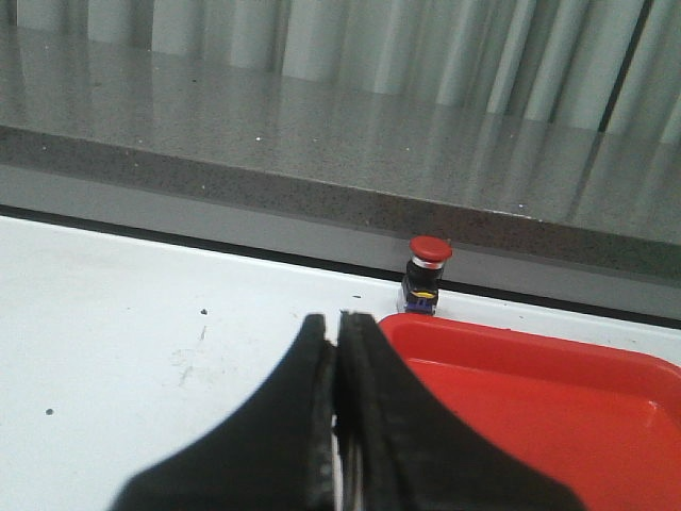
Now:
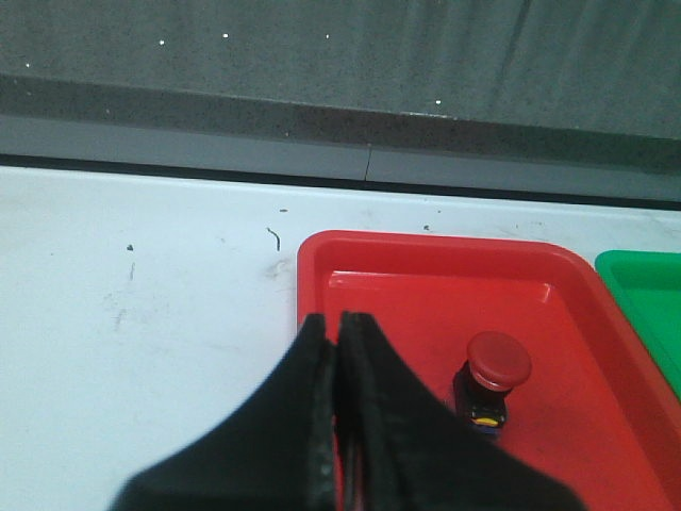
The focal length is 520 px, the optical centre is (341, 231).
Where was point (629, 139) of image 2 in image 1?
out of view
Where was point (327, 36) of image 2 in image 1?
[407, 149]
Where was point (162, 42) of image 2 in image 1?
[258, 138]
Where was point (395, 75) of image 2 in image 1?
[475, 181]
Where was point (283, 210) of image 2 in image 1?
[357, 296]
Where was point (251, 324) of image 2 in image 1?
hidden
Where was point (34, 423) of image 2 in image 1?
[84, 465]
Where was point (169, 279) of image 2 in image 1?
[239, 344]
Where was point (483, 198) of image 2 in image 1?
[566, 312]
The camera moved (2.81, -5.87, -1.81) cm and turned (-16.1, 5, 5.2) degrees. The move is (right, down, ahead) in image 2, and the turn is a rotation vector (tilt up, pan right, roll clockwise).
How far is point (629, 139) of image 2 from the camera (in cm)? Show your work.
Match in image 1: out of view, so can't triangulate
Estimated depth ≈ 55.1 cm
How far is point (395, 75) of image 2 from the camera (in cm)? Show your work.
Match in image 1: (475, 181)
Lens distortion: small
Corrected for the turn = (475, 181) rotated by (16.1, -5, -5.2) degrees = (423, 17)
Disparity in y = 17 − 75 = -58 px
Pixels from centre = 17 − 231 = -214 px
Depth = (focal length × move down − pixels from centre × move ahead) / disparity = (520 × (-5.87) − (-214) × (-1.81)) / (-58) = (-3052.4 − 387.34) / (-58) = -3439.74 / (-58) = 59.3 cm
